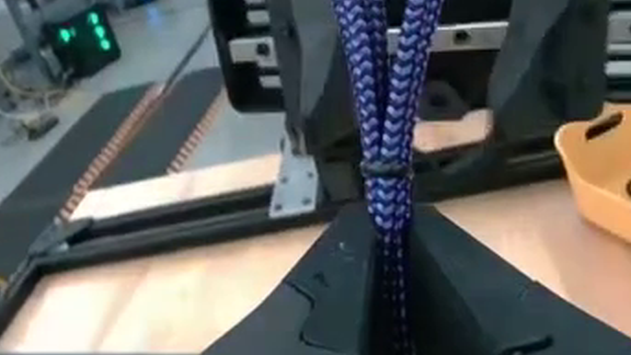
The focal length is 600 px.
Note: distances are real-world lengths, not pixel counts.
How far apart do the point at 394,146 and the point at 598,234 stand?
46.3 centimetres

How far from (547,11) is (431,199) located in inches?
17.06

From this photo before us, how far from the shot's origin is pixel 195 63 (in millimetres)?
4249

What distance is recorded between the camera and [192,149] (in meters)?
2.987

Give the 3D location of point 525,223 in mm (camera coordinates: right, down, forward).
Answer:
(191, 41, 541)

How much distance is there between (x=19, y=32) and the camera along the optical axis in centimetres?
467.5

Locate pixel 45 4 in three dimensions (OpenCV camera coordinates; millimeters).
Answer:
(-2258, -1448, 4923)

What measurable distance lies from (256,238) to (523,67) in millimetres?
501

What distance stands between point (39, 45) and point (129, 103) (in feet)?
4.601

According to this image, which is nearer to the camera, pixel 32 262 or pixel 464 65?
pixel 464 65

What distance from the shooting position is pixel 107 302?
616 mm

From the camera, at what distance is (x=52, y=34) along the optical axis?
4644mm

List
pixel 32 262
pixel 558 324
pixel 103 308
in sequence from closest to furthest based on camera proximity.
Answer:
pixel 558 324 → pixel 103 308 → pixel 32 262

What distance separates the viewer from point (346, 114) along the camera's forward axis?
187 mm

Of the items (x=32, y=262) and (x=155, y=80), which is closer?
(x=32, y=262)

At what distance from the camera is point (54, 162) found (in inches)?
131.78

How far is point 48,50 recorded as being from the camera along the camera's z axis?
471.8 cm

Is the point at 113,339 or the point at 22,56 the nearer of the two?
the point at 113,339

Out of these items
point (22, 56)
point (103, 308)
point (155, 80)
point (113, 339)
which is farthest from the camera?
point (22, 56)

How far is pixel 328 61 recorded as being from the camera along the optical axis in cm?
18.5

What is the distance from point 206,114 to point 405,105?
3299 millimetres

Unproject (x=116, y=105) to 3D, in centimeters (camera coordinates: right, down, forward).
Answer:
(-130.5, -47.7, 392.7)

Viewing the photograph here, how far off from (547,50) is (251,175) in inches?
22.93
